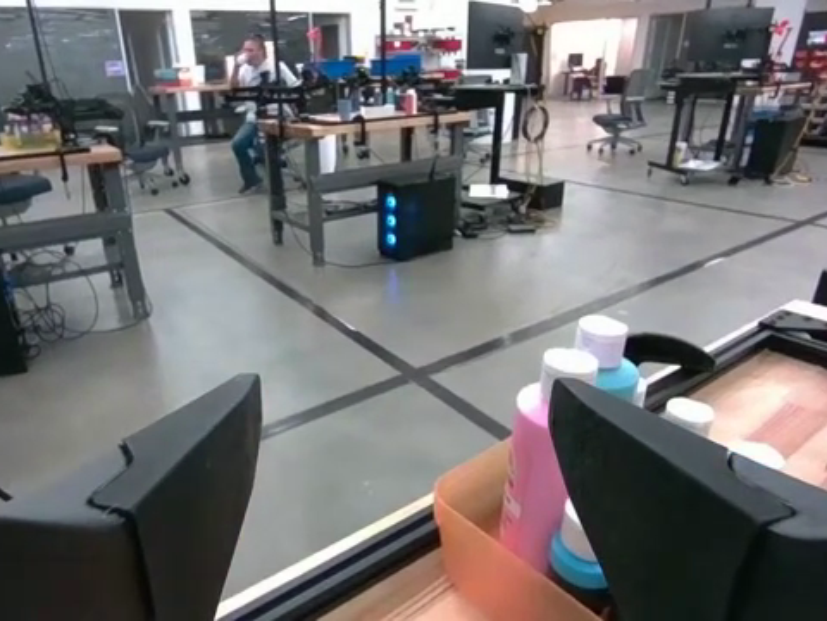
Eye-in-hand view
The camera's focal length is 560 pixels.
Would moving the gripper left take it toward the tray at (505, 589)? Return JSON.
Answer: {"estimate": false}
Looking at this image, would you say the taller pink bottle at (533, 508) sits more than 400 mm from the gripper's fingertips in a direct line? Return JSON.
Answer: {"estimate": false}
